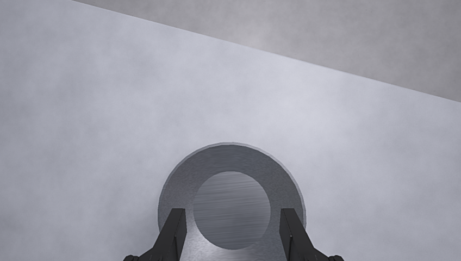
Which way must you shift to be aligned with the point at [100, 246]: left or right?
From what I can see, left.
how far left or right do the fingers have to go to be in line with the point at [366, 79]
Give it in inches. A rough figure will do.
Should be 6 in to the right.
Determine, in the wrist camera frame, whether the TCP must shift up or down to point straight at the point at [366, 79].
Up, toward the point at [366, 79].
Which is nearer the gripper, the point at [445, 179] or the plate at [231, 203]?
The plate is the nearer one.
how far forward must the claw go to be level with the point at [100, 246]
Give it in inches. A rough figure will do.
The point at [100, 246] is 3 in ahead.
